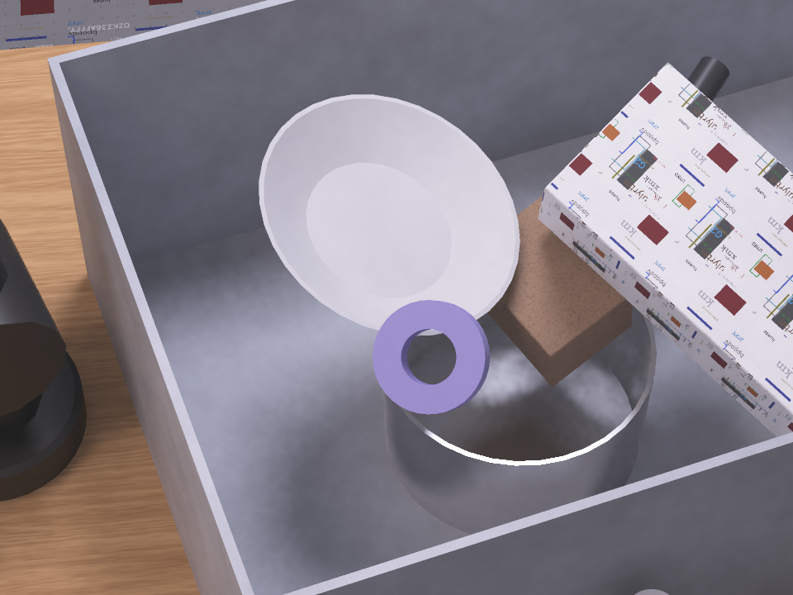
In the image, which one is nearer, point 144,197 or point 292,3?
point 292,3

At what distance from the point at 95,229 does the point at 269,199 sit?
0.404 ft

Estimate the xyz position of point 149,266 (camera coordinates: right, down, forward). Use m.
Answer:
(-0.168, -0.021, 1.568)

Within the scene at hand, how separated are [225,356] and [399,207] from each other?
19.2cm

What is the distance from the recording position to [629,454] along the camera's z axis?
1.43 m

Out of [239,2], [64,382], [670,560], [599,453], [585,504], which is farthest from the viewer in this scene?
[239,2]

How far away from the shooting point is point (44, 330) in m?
1.36

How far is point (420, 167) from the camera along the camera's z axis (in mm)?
1419

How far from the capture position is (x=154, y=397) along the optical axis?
1.35 metres

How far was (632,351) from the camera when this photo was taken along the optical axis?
57.77 inches

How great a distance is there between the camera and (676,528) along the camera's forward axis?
1.26 metres

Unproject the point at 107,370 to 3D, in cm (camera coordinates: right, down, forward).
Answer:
(-19.1, 4.8, 152.2)

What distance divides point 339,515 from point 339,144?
0.24 metres

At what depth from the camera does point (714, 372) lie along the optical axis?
135.7cm

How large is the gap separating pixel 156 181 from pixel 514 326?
10.56 inches

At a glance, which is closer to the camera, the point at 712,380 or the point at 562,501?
the point at 562,501

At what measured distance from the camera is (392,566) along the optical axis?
1187 millimetres

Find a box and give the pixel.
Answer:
(557,303)
